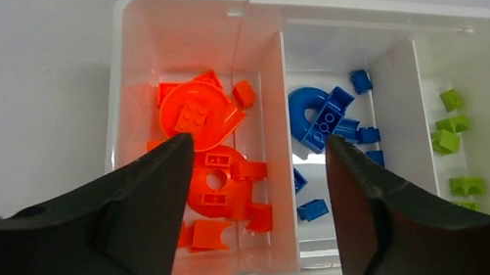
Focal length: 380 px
forward gap from the gripper tips along the gripper's pointing direction to the orange lego near (245,95) (cm): 9.1
left or right from the gripper to the orange lego near (245,95): left
